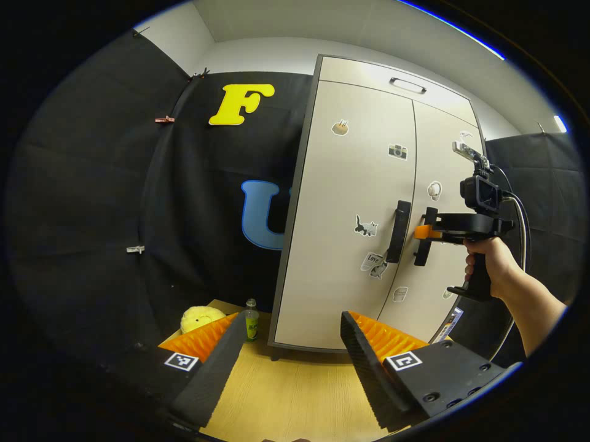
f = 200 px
the spot at pixel (x=144, y=213) z distance from camera (m) = 0.720
the spot at pixel (x=144, y=140) distance from viewpoint (m) = 0.612
the spot at pixel (x=139, y=161) vs the spot at pixel (x=390, y=301) nearer camera = spot at pixel (x=390, y=301)
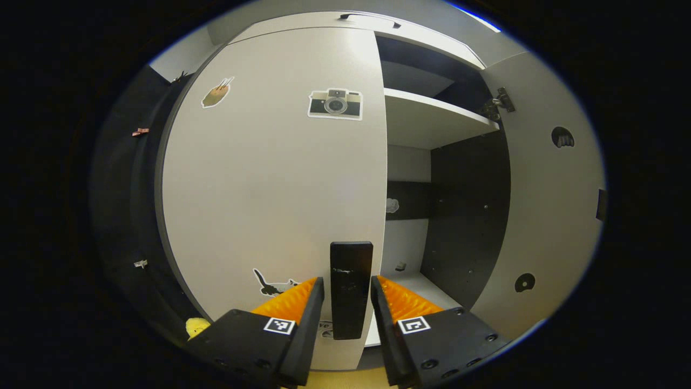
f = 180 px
the spot at pixel (x=298, y=229) z distance from camera (m) = 0.142
the spot at pixel (x=405, y=275) distance from viewpoint (m) = 0.491
the spot at pixel (x=309, y=296) vs the spot at pixel (x=351, y=189) nearer camera = spot at pixel (x=309, y=296)
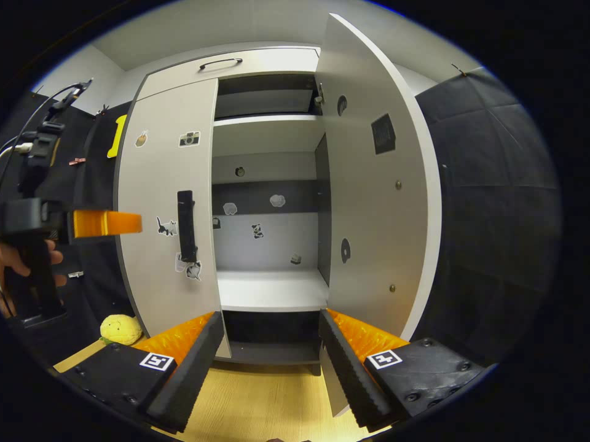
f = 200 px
the spot at pixel (x=399, y=215) z distance from camera (m) = 0.133
the spot at pixel (x=266, y=190) distance from viewpoint (m) = 0.548
the spot at pixel (x=153, y=167) vs the spot at pixel (x=404, y=144) nearer camera = spot at pixel (x=404, y=144)
